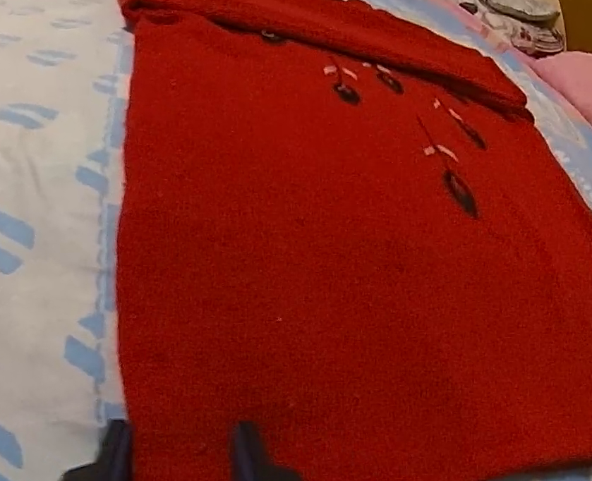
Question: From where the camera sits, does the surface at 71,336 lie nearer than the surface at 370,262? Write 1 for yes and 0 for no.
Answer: 1

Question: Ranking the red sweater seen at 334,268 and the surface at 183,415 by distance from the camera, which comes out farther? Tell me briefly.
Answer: The more distant is the red sweater seen at 334,268.

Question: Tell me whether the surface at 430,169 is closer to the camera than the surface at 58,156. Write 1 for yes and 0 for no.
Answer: 0

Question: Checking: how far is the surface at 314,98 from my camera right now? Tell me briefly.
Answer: Somewhere near 23.4 centimetres.

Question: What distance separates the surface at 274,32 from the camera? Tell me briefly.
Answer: Estimated at 29.2 centimetres.

